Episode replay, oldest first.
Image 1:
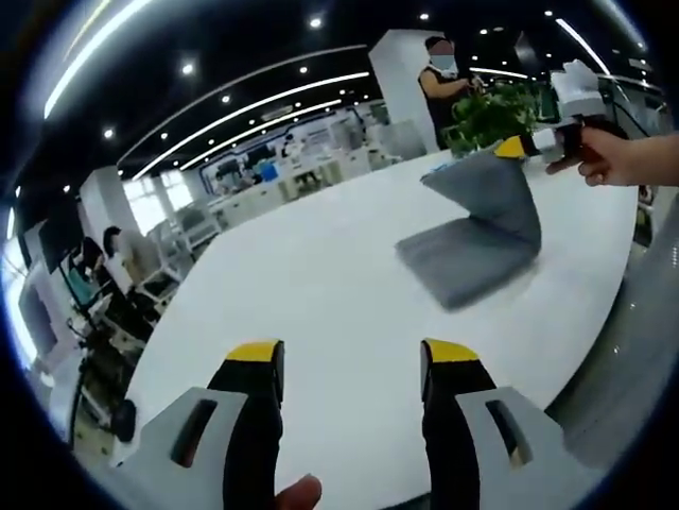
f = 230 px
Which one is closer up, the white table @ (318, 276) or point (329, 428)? point (329, 428)
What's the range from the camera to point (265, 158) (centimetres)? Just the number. 500.1
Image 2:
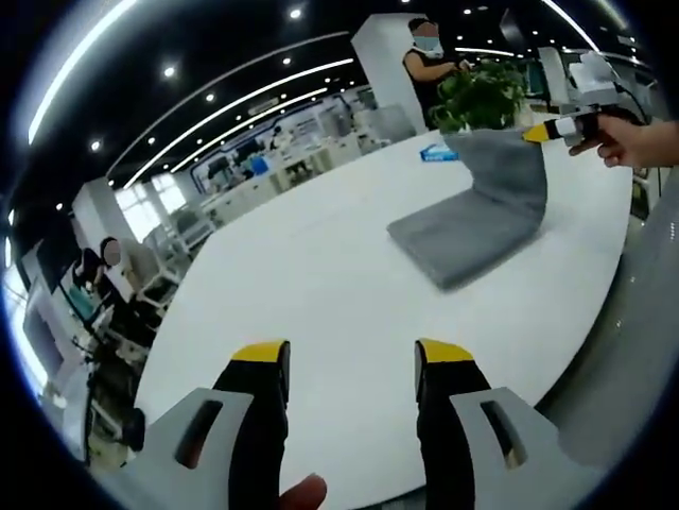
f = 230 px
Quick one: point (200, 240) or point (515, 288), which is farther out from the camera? point (200, 240)
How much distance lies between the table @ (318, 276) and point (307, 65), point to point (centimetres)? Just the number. 530.6
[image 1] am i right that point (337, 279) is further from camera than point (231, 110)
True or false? False.
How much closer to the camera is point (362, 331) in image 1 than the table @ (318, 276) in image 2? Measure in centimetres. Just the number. 10.9
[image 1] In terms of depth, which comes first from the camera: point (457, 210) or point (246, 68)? point (457, 210)
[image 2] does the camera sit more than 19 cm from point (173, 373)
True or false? True.
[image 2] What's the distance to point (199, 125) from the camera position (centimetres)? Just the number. 366.8
